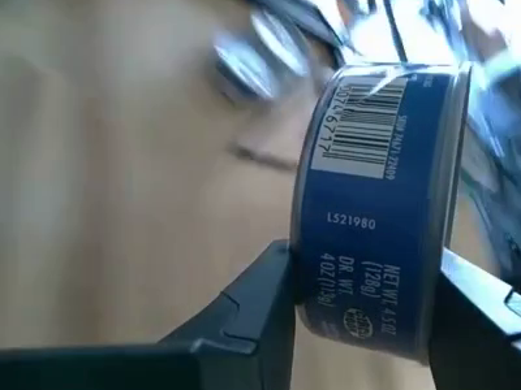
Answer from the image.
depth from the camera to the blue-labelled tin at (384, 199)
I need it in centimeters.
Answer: Somewhere near 8.4cm.
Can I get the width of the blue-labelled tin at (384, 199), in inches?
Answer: I'd put it at 1.3in.
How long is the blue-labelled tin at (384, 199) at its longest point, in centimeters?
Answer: I make the blue-labelled tin at (384, 199) about 6.6cm.
